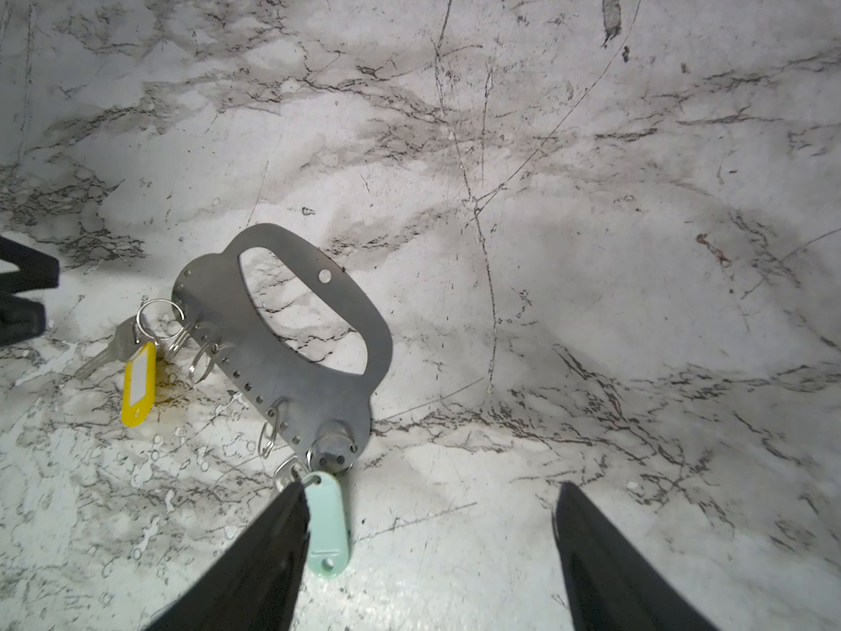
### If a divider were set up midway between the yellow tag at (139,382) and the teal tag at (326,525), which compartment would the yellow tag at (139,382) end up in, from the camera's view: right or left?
Left.

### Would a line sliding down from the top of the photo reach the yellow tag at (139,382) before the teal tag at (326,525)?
Yes.

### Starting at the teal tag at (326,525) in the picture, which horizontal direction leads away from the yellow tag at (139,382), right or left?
Right.

